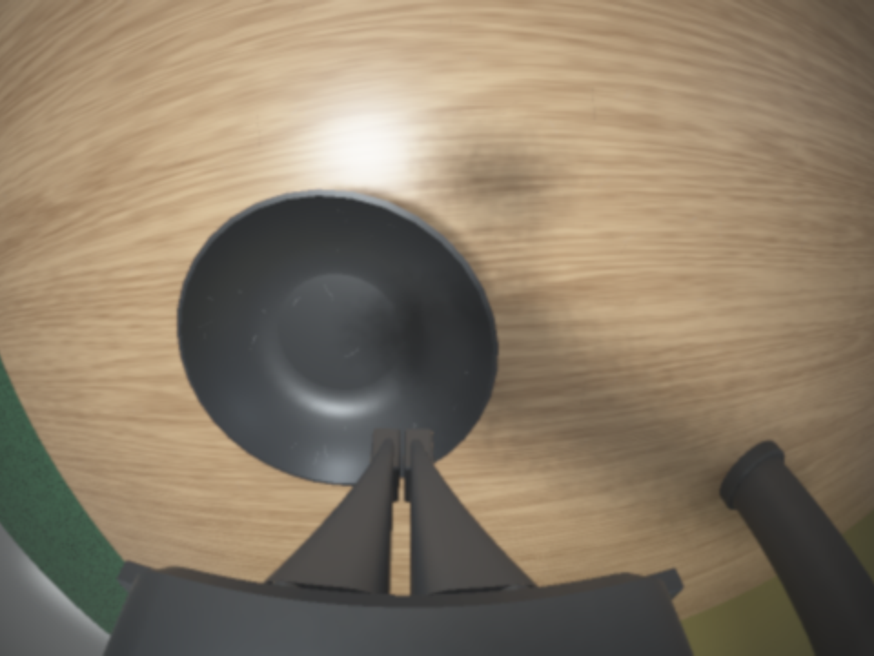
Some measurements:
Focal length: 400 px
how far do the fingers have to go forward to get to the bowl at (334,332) 13.4 cm
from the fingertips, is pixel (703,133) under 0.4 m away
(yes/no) Yes
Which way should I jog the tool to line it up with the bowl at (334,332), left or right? Left
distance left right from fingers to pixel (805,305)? 36.2 cm to the right
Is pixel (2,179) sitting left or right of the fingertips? Left
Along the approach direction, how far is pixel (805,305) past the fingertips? 13.0 cm
